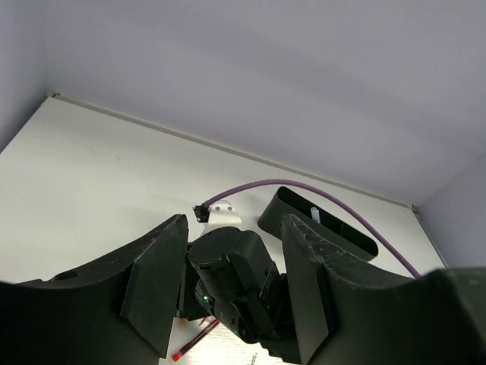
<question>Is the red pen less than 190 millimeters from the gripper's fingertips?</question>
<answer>no</answer>
